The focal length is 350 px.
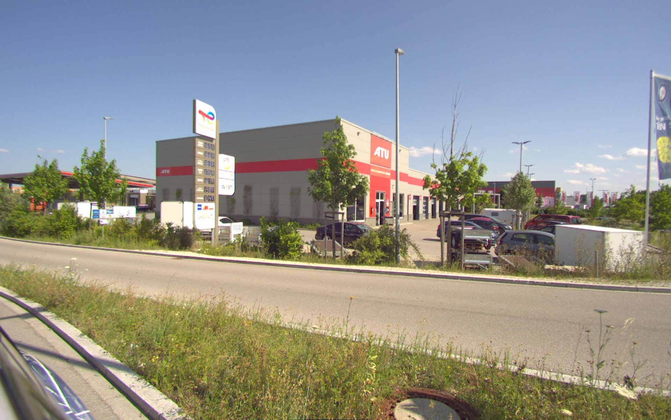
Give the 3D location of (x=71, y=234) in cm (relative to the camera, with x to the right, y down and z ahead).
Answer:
(-1497, 144, 2018)

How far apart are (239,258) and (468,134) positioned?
8.35 metres

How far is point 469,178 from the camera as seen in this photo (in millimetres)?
10782

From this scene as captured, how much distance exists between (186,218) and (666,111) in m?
25.1

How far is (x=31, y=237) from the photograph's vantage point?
66.7ft

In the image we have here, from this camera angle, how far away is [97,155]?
1959 cm

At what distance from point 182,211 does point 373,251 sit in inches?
603

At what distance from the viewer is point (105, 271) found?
9.47 metres

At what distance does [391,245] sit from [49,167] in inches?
982

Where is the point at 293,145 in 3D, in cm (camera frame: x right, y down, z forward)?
(-327, -546, 3105)

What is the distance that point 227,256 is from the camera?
42.2 ft

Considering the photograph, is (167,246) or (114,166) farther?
(114,166)

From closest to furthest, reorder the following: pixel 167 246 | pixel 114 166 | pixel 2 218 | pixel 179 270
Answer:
1. pixel 179 270
2. pixel 167 246
3. pixel 114 166
4. pixel 2 218

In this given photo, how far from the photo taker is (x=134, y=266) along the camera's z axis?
10401 millimetres

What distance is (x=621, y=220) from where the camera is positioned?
48466 millimetres

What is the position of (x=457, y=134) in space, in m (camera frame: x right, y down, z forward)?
(4.14, -2.36, 11.33)

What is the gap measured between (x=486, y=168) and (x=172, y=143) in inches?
1475

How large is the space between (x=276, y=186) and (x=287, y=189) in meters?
1.28

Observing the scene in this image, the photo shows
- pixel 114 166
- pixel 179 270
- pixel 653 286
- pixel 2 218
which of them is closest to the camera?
pixel 653 286

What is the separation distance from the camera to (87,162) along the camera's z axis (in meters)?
19.9

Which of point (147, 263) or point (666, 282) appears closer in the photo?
point (666, 282)

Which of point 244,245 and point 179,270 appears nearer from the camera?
point 179,270

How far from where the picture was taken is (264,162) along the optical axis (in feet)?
108
